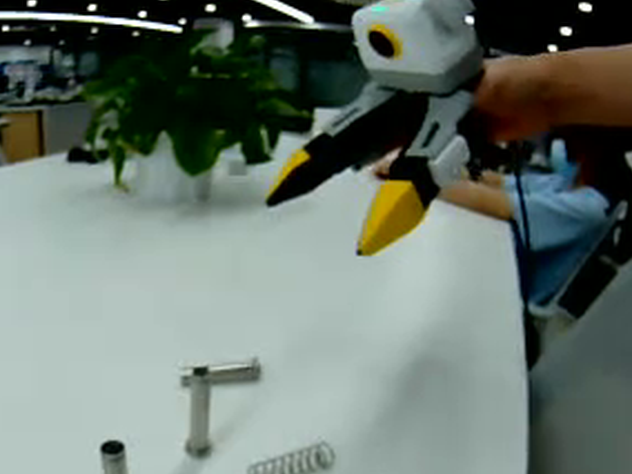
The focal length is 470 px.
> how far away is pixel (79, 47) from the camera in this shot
572.8 centimetres
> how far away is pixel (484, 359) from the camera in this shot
43.5 centimetres
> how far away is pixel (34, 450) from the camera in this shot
22.7 centimetres
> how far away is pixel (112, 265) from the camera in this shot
50.5 centimetres
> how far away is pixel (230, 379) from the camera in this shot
33.7 centimetres
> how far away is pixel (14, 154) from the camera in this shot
384.1 centimetres
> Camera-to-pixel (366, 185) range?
115.5 centimetres
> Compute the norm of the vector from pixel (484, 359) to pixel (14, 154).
464.0 centimetres
